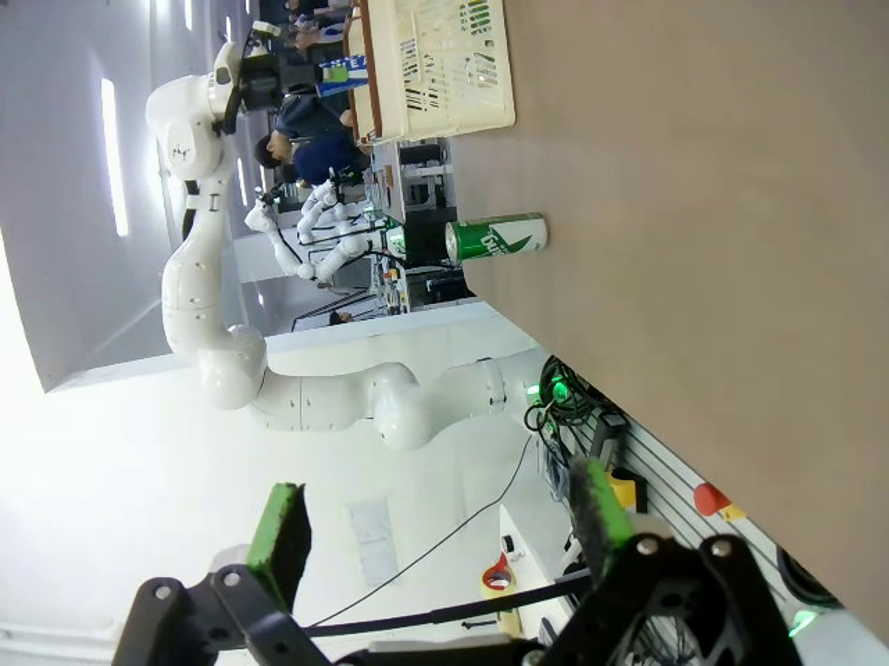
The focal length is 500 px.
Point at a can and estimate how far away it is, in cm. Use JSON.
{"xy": [510, 235], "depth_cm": 64.2}
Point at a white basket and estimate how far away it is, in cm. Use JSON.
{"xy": [454, 56], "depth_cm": 62.4}
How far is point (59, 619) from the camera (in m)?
2.01
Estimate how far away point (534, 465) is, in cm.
137.5
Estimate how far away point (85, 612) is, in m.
2.03
